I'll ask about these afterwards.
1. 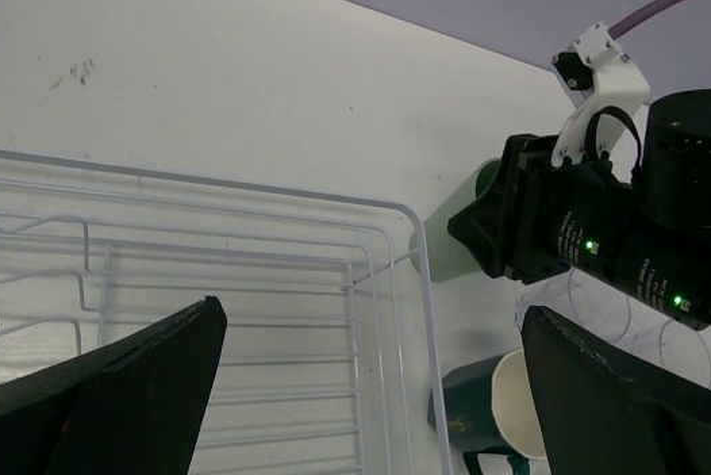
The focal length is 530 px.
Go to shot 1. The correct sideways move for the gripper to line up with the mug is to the right.
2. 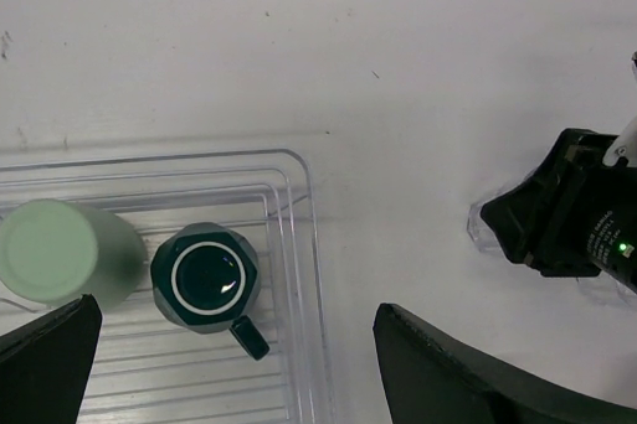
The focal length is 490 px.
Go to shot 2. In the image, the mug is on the left.
